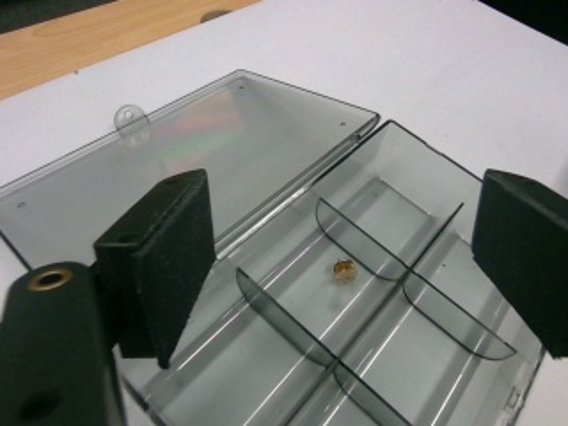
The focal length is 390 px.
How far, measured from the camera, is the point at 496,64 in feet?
1.153

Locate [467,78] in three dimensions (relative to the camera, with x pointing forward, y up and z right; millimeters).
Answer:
(331, 120, 165)

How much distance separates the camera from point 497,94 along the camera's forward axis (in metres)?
0.323

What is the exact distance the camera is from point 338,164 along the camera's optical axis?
0.645 feet

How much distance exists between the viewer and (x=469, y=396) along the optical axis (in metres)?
0.177

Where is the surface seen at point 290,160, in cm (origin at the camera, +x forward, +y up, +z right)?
(25.3, 3.4, 0.5)

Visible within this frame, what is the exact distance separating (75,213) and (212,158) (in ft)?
0.267

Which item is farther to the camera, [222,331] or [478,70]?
[478,70]

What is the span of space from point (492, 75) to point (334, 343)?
0.297 m

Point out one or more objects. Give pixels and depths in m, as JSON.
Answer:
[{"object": "box", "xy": [384, 197], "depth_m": 0.243}, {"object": "lid", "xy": [180, 149], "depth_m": 0.249}]

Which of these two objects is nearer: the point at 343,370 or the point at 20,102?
the point at 343,370

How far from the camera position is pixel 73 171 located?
0.232m

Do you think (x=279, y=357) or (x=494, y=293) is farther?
(x=494, y=293)

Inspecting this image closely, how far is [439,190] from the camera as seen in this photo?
0.724 ft

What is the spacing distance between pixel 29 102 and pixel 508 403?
0.326 m

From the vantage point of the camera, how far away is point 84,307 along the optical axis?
6.6cm

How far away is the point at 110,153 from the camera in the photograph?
0.794 ft

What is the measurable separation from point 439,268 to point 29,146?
25.0 centimetres
